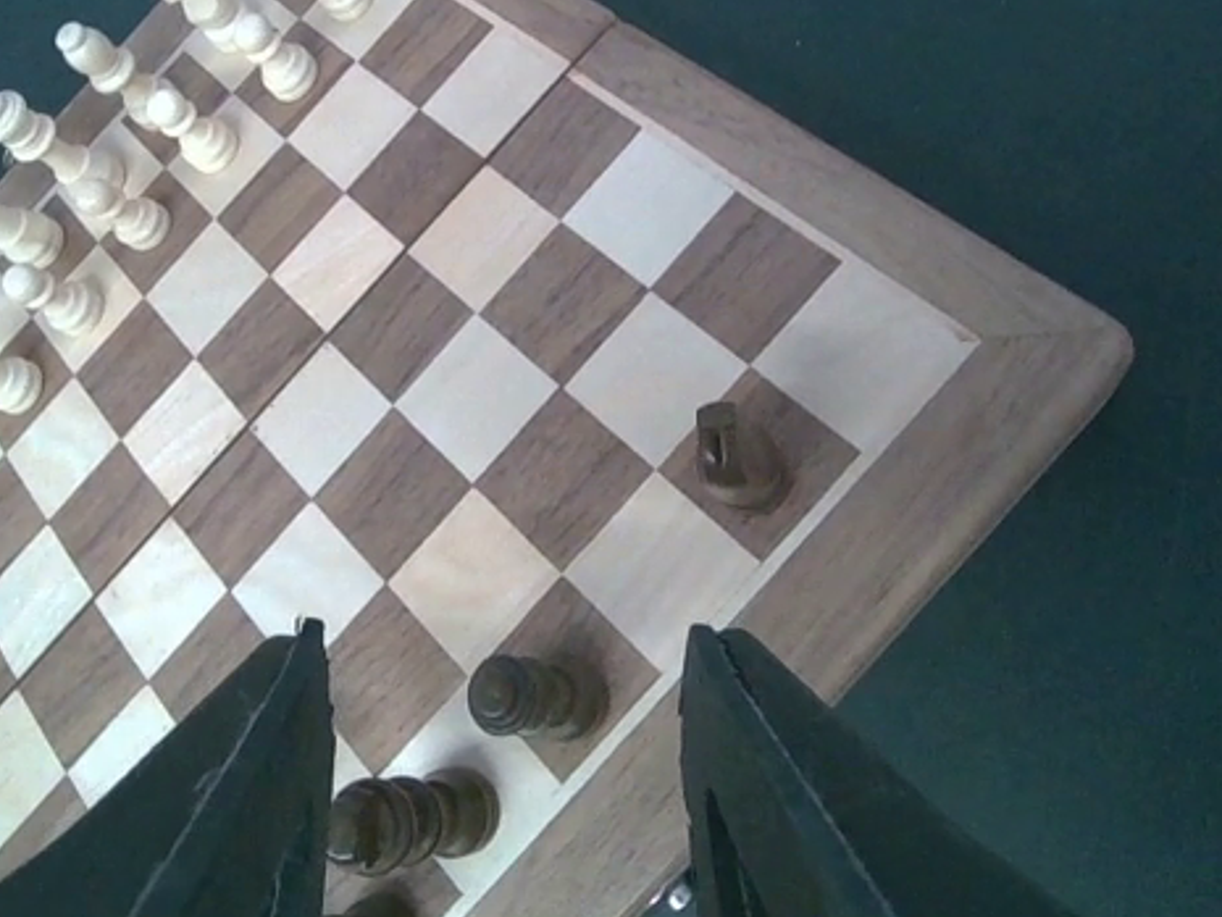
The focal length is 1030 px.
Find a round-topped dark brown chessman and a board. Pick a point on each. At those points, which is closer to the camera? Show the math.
Round-topped dark brown chessman: pixel (519, 694), depth ~ 17.4 cm
Board: pixel (395, 384), depth ~ 25.6 cm
Comparison: 17.4 < 25.6
Closer: round-topped dark brown chessman
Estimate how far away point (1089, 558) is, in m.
0.210
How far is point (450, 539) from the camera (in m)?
0.237
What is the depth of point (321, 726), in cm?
9.1
